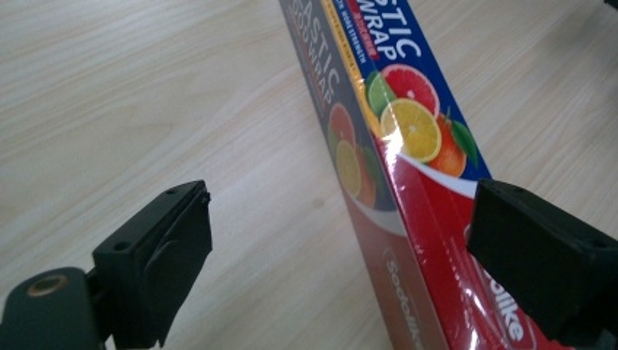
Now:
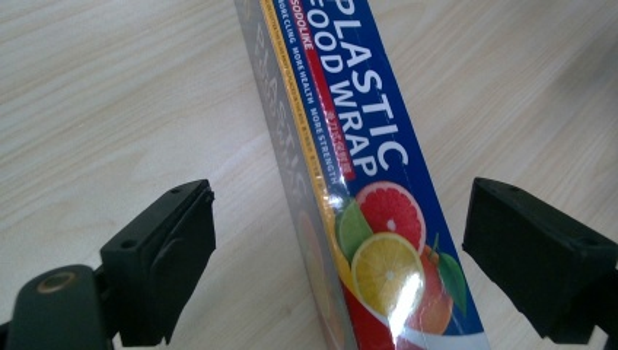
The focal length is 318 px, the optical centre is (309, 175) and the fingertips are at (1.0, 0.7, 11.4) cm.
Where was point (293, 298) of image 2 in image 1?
[325, 192]
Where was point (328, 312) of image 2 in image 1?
[358, 188]
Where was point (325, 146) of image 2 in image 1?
[355, 36]
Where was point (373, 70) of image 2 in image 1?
out of view
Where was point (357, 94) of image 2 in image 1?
[378, 5]
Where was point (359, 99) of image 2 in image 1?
[379, 9]
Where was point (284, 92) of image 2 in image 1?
[320, 5]
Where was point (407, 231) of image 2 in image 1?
[424, 100]
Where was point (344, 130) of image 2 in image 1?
[369, 27]
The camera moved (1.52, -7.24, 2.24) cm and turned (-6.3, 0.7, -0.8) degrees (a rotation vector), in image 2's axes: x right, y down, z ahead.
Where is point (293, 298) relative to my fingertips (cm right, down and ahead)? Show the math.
Same point in image 1: (325, 192)
Lens distortion: small
With the camera's turn undone = (325, 192) rotated by (6.3, -0.7, 0.8) degrees = (321, 157)
Disparity in y = 157 - 298 = -141 px
Pixels from centre = 157 - 175 = -18 px
Depth = (focal length * move down - pixels from centre * move ahead) / disparity = (318 * (-7.24) - (-18) * 2.24) / (-141) = (-2302.32 - (-40.32)) / (-141) = -2262 / (-141) = 16.0 cm
Right of the camera = (x - centre x) * depth / focal length = (293 - 309) * 16.0 / 318 = -0.8 cm
Down from the camera = (y - centre y) * depth / focal length = (298 - 175) * 16.0 / 318 = 6.2 cm
From the fingertips = (right, down, depth) - fingertips = (-0.8, 6.2, 16.0) - (1.0, 0.7, 11.4) = (-1.8, 5.5, 4.6) cm
If I closed now, would that point be between the fingertips? no
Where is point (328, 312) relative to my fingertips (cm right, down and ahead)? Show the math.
Same point in image 1: (358, 188)
Lens distortion: small
With the camera's turn undone = (358, 188) rotated by (6.3, -0.7, 0.8) degrees = (354, 154)
Disparity in y = 154 - 312 = -158 px
Pixels from centre = 154 - 175 = -21 px
Depth = (focal length * move down - pixels from centre * move ahead) / disparity = (318 * (-7.24) - (-21) * 2.24) / (-158) = (-2302.32 - (-47.04)) / (-158) = -2255.28 / (-158) = 14.3 cm
Right of the camera = (x - centre x) * depth / focal length = (328 - 309) * 14.3 / 318 = 0.9 cm
Down from the camera = (y - centre y) * depth / focal length = (312 - 175) * 14.3 / 318 = 6.2 cm
From the fingertips = (right, down, depth) - fingertips = (0.9, 6.2, 14.3) - (1.0, 0.7, 11.4) = (-0.1, 5.5, 2.9) cm
If I closed now, would that point be between the fingertips? no
